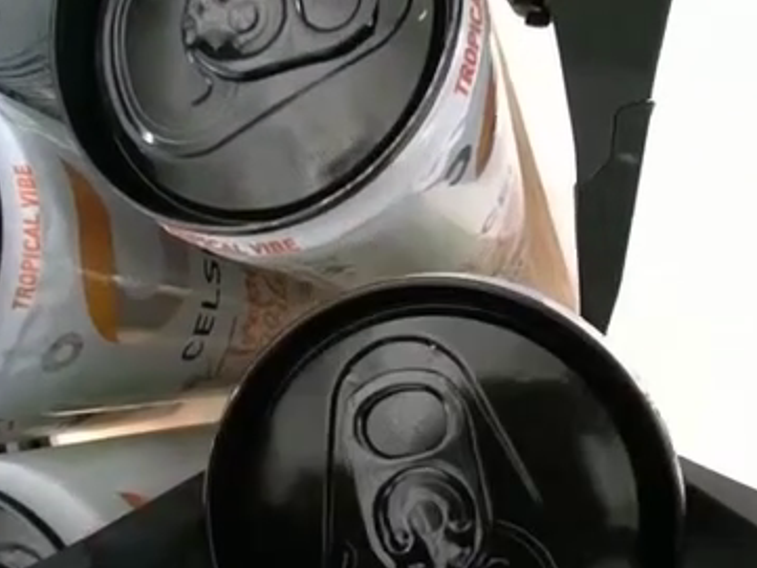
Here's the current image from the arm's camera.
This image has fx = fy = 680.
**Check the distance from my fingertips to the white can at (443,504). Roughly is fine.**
3 cm.

